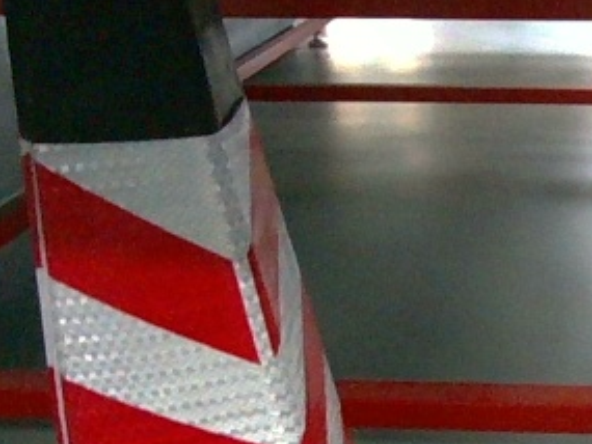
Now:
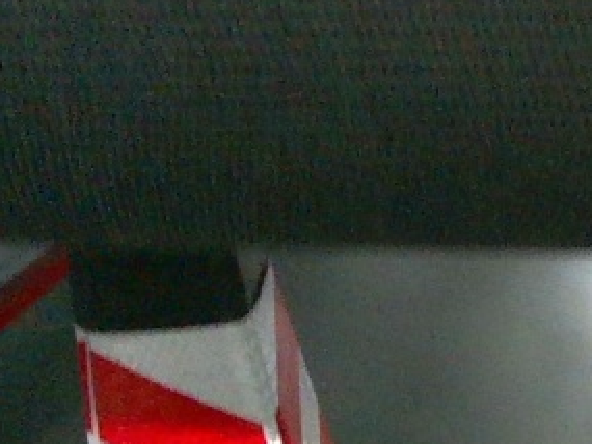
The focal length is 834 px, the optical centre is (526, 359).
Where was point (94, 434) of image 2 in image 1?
[43, 270]
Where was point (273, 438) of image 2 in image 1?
[244, 278]
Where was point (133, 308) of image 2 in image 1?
[85, 113]
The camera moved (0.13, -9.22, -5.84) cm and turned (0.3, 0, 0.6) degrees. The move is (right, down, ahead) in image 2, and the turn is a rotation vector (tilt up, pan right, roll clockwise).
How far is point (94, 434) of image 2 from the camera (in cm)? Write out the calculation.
Same point in image 1: (43, 270)
Lens distortion: small
Without the rotation = (43, 270) rotated by (-0.3, 0, -0.6) degrees = (42, 279)
Shift in y = 279 - 434 = -155 px
Pixels from centre = 279 - 359 = -80 px
Depth = (focal length × move down - pixels from centre × move ahead) / shift = (834 × (-9.22) - (-80) × (-5.84)) / (-155) = (-7689.48 - 467.2) / (-155) = -8156.68 / (-155) = 52.6 cm
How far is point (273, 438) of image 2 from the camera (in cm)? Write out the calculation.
Same point in image 1: (244, 278)
Lens distortion: small
Without the rotation = (244, 278) rotated by (-0.3, 0, -0.6) degrees = (243, 285)
Shift in y = 285 - 438 = -153 px
Pixels from centre = 285 - 359 = -74 px
Depth = (focal length × move down - pixels from centre × move ahead) / shift = (834 × (-9.22) - (-74) × (-5.84)) / (-153) = (-7689.48 - 432.16) / (-153) = -8121.64 / (-153) = 53.1 cm
